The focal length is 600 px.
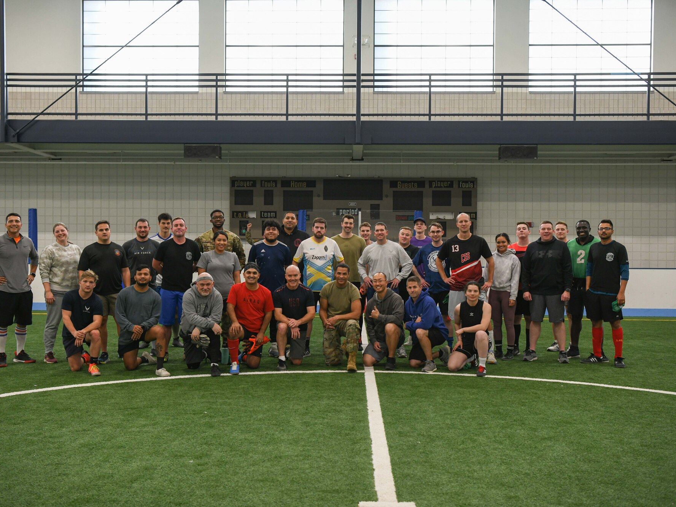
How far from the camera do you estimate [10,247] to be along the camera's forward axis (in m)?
7.49

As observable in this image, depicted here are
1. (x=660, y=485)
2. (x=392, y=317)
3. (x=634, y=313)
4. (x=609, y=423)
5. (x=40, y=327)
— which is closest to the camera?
(x=660, y=485)

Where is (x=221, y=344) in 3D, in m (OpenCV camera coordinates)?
(-1.51, 1.18, 7.70)

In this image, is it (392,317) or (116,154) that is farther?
(116,154)

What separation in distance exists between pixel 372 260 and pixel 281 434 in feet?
12.3

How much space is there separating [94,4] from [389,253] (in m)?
12.5

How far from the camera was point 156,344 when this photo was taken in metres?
7.21

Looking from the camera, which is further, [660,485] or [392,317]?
[392,317]

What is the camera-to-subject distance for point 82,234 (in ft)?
51.2

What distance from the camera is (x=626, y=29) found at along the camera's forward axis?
15.7 m

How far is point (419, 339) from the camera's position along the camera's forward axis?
7.17 metres

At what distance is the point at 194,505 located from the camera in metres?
3.41

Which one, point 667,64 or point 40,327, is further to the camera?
point 667,64

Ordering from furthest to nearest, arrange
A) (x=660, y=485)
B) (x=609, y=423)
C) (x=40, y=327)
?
(x=40, y=327)
(x=609, y=423)
(x=660, y=485)

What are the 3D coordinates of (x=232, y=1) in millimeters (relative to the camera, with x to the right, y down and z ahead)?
(-2794, -6675, 15753)

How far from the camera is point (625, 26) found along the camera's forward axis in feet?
51.6

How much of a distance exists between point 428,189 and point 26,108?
10957 millimetres

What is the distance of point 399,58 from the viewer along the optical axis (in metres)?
15.8

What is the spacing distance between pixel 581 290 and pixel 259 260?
4.27 metres

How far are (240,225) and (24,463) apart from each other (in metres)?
11.6

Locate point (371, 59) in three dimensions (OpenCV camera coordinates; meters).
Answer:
(0.89, -5.10, 15.72)

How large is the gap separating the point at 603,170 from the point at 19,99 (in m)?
15.6

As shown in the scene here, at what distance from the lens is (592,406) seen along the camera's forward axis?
18.4ft
